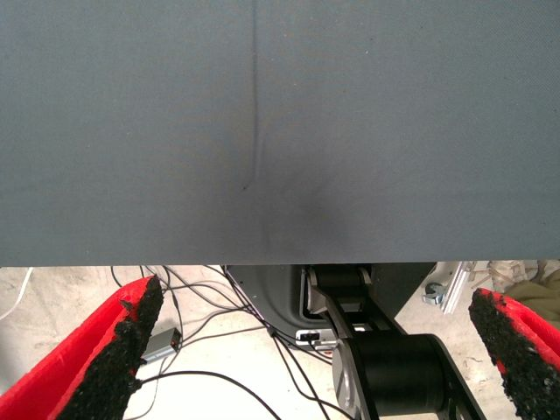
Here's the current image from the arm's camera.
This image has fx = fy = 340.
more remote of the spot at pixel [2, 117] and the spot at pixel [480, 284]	the spot at pixel [480, 284]
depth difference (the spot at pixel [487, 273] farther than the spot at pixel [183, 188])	1140 mm
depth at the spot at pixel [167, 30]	206 mm
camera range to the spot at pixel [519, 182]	268 mm
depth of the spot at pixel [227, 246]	265 mm
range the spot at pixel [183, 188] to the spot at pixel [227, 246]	56 mm
